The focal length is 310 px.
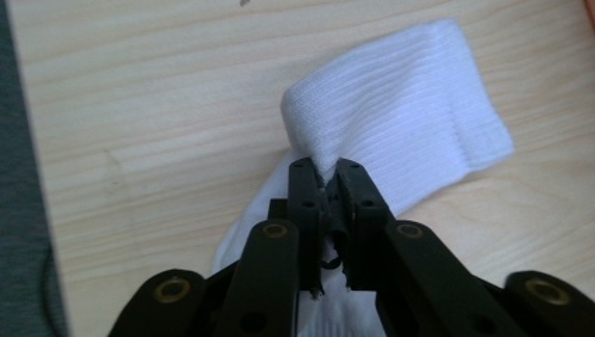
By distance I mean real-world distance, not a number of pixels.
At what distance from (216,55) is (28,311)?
2.959 feet

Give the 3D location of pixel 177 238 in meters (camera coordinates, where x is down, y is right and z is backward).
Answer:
(0.031, -0.055, -0.138)

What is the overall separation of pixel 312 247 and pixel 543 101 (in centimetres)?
16.0

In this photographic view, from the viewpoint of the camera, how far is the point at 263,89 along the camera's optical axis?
0.489 feet

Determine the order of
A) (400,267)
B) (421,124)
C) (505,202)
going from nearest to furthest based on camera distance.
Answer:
1. (400,267)
2. (421,124)
3. (505,202)

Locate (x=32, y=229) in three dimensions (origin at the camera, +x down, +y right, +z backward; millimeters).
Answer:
(146, -636, -726)

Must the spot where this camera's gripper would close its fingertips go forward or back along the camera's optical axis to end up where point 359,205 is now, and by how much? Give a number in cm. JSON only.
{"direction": "back", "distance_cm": 3.4}

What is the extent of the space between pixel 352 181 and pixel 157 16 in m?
0.13

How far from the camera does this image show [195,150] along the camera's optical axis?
0.14 m

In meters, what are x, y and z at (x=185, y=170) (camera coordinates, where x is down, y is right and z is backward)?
(0.001, -0.052, -0.142)

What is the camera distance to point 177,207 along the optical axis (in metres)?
0.14

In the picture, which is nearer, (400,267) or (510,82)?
(400,267)

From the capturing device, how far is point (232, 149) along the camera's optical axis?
0.14 meters

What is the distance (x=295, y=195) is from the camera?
87 millimetres

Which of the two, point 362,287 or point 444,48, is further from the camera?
point 444,48

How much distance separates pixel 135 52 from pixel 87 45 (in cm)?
2.3

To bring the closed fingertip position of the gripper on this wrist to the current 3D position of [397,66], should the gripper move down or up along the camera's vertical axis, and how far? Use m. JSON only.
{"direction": "up", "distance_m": 0.048}

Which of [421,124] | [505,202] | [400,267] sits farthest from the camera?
[505,202]

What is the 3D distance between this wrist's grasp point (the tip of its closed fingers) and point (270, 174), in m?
0.04

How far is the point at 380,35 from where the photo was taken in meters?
0.16

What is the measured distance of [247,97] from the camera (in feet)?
0.49

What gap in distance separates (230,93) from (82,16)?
81 mm

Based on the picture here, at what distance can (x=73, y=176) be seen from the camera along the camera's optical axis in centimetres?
13.8

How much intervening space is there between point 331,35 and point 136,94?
0.328 ft

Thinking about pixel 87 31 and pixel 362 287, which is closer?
pixel 362 287

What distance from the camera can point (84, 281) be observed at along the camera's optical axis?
0.437 feet

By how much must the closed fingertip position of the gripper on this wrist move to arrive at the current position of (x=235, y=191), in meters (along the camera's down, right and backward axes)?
(0.003, -0.039, -0.029)
